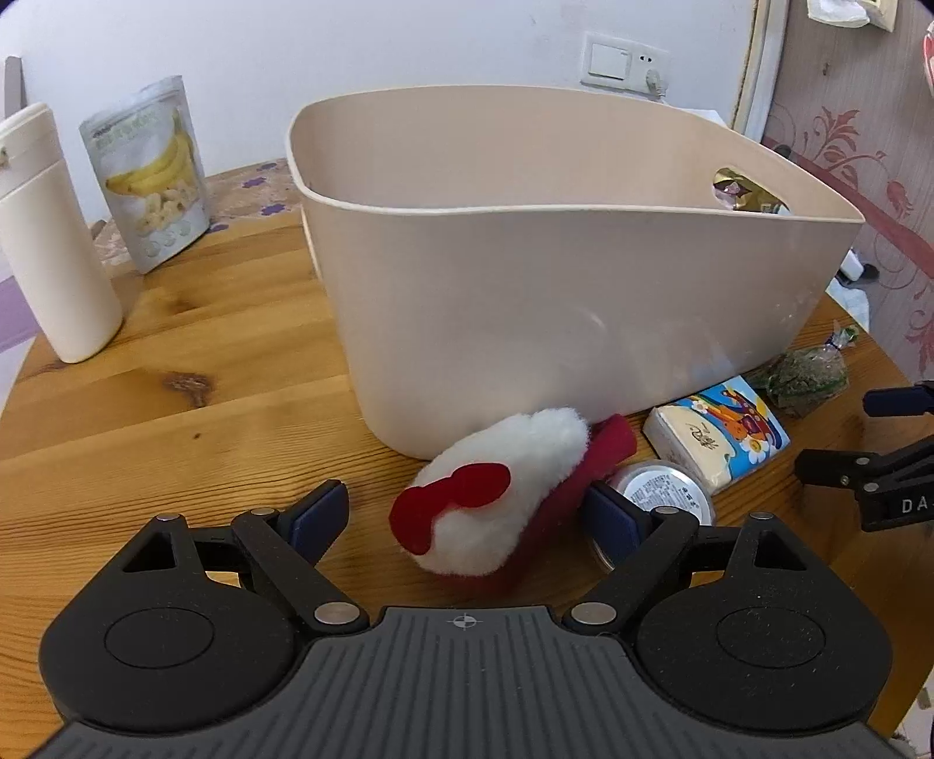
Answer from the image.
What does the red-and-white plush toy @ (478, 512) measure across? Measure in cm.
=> 4.1 cm
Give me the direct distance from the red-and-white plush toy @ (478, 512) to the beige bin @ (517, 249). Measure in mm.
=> 68 mm
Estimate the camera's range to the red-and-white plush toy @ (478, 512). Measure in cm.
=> 11.3 cm
